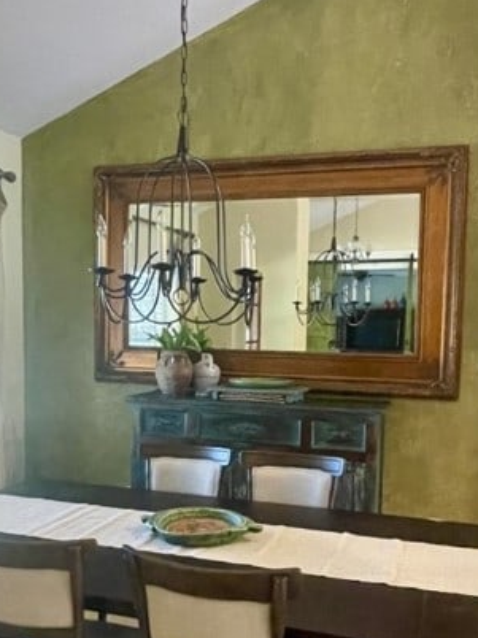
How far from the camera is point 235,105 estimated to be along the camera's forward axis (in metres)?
3.94

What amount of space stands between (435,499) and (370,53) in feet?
8.33

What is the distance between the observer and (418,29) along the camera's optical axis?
11.8 ft

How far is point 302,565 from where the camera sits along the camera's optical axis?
1.87 metres

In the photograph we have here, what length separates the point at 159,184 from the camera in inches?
165

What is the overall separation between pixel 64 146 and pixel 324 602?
352 centimetres

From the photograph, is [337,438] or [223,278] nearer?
[223,278]

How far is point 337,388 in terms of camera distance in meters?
3.69

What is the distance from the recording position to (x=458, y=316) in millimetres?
3475

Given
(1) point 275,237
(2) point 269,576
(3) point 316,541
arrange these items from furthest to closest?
1. (1) point 275,237
2. (3) point 316,541
3. (2) point 269,576

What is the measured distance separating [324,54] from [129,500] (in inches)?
107

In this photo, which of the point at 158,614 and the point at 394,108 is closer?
the point at 158,614

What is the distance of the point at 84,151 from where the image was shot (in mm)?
4272

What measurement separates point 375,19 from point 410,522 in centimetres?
278

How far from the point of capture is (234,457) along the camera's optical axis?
3.18m

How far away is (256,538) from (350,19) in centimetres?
296

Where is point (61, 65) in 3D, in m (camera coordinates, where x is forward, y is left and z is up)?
(3.83, 1.00, 1.42)

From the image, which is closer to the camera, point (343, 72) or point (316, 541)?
point (316, 541)

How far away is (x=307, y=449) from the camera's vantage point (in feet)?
11.0

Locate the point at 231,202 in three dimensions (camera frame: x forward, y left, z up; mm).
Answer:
(4021, 41, 705)

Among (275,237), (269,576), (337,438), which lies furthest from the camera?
(275,237)

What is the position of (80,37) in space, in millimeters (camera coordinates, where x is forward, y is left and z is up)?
(3659, 852, 1510)

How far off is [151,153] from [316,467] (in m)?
2.42
